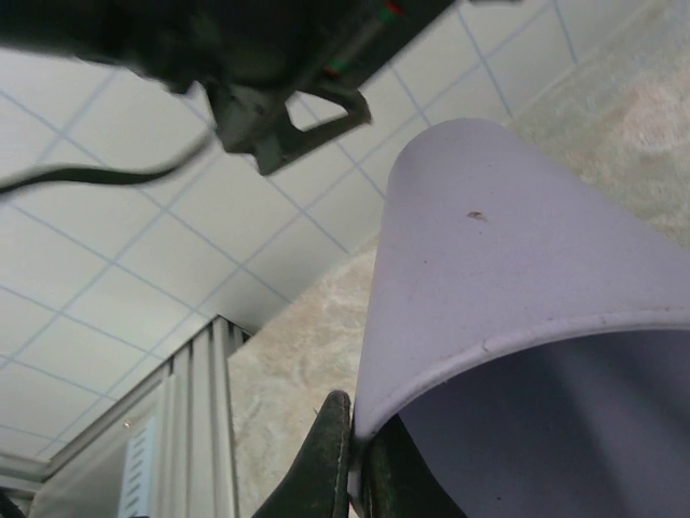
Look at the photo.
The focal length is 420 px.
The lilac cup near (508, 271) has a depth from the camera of 2.9 inches.
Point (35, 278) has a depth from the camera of 13.7 inches.
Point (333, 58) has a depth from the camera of 5.2 inches.
